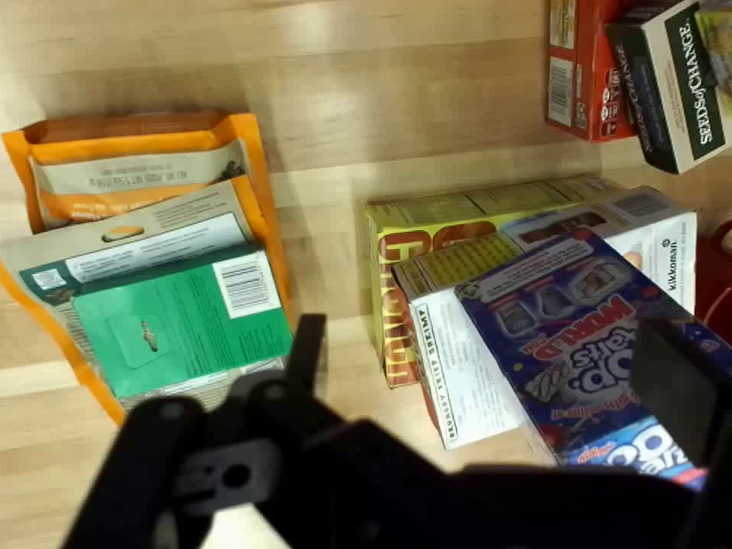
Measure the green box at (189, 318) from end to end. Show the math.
Physical size ≈ 12.5 cm
Edges: (92, 344), (277, 295)
Size in the image = sqrt((277 - 92)^2 + (344 - 295)^2) = 191 px
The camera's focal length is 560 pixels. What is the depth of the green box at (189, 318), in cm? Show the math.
Distance from the camera = focal length * physical size / size in the image = 560 * 12.5 / 191 = 36.6 cm
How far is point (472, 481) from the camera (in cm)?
8.3
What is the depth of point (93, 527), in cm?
7.9
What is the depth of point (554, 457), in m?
0.258
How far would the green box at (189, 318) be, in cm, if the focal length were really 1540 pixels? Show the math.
Distance from the camera = focal length * physical size / size in the image = 1540 * 12.5 / 191 = 100.8 cm
